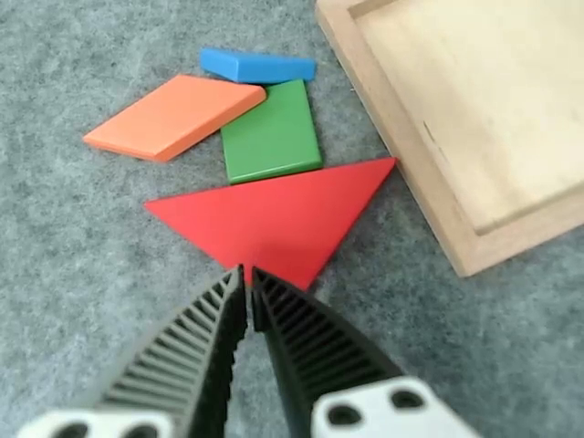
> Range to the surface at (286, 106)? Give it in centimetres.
16.4 centimetres.
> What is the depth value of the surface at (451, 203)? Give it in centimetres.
14.7 centimetres.
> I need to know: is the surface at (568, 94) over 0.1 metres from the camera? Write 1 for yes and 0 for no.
1
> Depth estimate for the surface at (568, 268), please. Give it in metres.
0.146 metres.
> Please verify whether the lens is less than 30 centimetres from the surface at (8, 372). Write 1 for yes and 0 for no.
1
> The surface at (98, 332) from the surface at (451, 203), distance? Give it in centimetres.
13.9 centimetres.
